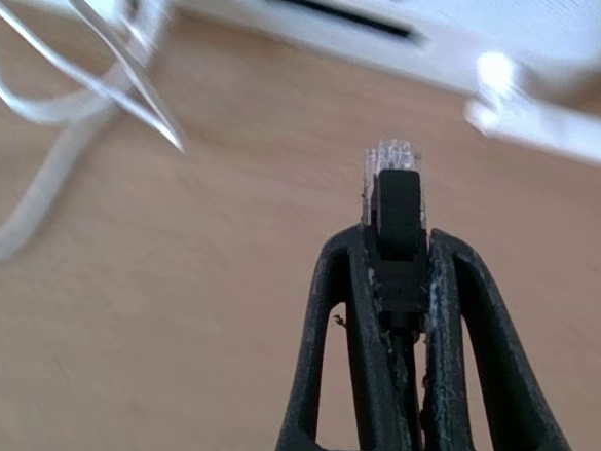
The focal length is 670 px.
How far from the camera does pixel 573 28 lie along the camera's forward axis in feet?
0.753

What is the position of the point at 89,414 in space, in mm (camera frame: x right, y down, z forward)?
(-63, 57, 199)

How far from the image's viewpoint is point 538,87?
0.784 ft

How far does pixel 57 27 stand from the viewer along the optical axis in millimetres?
239

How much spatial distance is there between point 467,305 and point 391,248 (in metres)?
0.017

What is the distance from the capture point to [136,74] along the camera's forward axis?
236mm

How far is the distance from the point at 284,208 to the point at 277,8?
0.069 metres

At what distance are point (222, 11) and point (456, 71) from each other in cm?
8.6

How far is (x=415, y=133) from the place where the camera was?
247 millimetres

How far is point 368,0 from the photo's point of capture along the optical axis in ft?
0.736

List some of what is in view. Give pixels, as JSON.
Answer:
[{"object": "clear connector", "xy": [390, 158]}]

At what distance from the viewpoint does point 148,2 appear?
23.6cm

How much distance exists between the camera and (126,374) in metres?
0.205

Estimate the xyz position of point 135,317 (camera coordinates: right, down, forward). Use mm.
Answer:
(-52, 29, 211)

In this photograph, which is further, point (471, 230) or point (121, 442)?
point (471, 230)

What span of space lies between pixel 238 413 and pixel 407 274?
111 mm

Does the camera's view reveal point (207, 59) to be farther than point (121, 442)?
Yes
